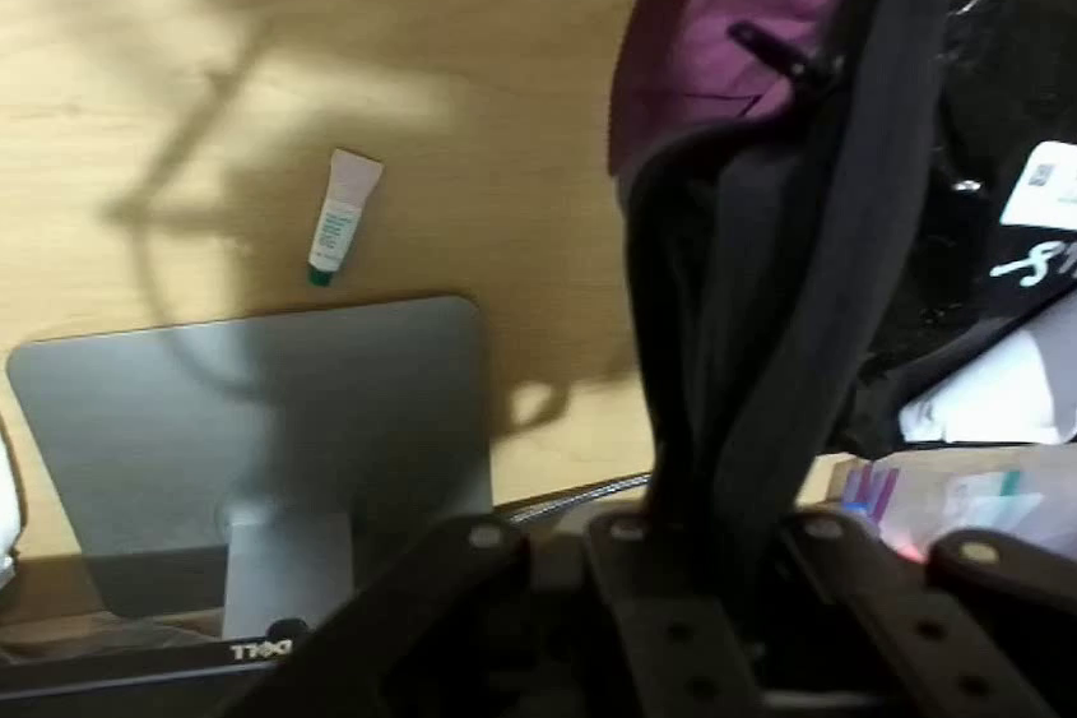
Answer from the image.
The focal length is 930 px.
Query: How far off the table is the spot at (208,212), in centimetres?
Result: Its height is 0.0 cm.
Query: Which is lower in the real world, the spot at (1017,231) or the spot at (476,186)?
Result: It's the spot at (476,186).
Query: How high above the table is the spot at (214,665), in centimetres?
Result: It's 17.3 cm up.
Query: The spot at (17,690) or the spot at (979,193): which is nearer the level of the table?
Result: It's the spot at (979,193).
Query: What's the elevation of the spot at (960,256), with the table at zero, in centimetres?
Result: It's 3.8 cm up.
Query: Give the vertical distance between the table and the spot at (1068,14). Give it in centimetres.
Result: Its height is 2.8 cm.
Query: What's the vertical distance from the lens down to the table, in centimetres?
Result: It's 44.3 cm up.
